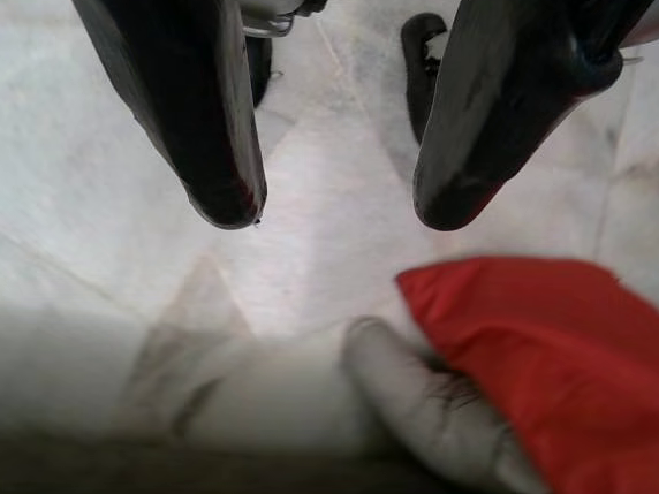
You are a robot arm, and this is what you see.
distance point (538, 394) to the grey cushion at (425, 408) = 15.5 cm
the red pillow at (551, 367) depth from viewpoint = 47.1 cm
point (377, 285) distance to camera = 67.1 cm
depth of the grey cushion at (425, 408) = 57.1 cm
farther object (point (538, 394) | point (644, 286)) = point (644, 286)
depth order point (525, 463) vs point (416, 35) - farther = point (416, 35)
point (37, 291) z distance from camera = 58.4 cm
point (644, 286) → the red pillow at (551, 367) length = 47.5 cm
